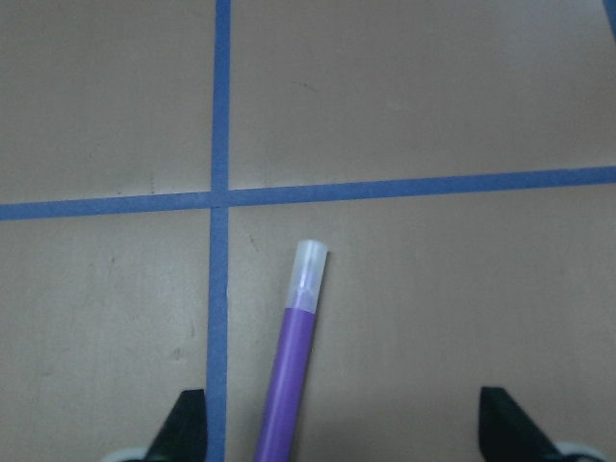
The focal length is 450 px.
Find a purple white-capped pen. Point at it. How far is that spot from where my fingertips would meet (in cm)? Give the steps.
Where the fingertips would meet: at (344, 392), depth ~ 16.0 cm
Purple white-capped pen: at (294, 341), depth ~ 18.9 cm
Ahead = object depth - fingertip depth = 18.9 - 16.0 = 2.9 cm
Right of the fingertips ~ -1.9 cm
Down from the fingertips ~ -1.1 cm
Distance = sqrt(ahead**2 + right**2 + down**2) = sqrt(2.9**2 + (-1.9)**2 + (-1.1)**2) = 3.6 cm
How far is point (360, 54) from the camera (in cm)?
25.2
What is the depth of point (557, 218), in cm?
21.3
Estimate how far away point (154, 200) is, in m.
0.224
